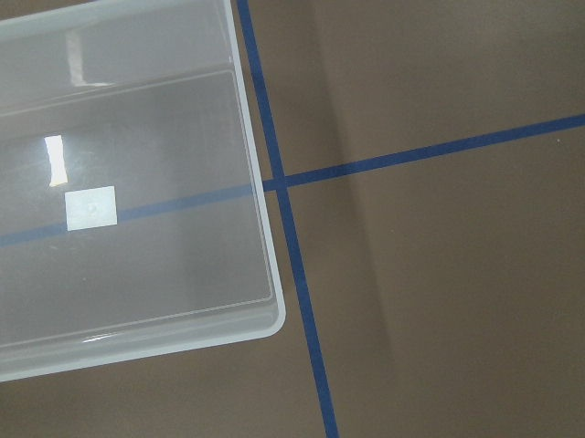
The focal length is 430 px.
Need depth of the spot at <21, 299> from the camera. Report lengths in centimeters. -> approx. 37.0 centimeters
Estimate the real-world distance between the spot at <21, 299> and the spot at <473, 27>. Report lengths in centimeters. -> approx. 47.0 centimeters
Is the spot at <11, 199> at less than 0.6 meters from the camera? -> yes
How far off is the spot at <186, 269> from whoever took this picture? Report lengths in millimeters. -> approx. 368 millimeters
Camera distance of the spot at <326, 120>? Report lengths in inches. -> approx. 14.9 inches
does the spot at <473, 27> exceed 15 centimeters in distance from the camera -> yes
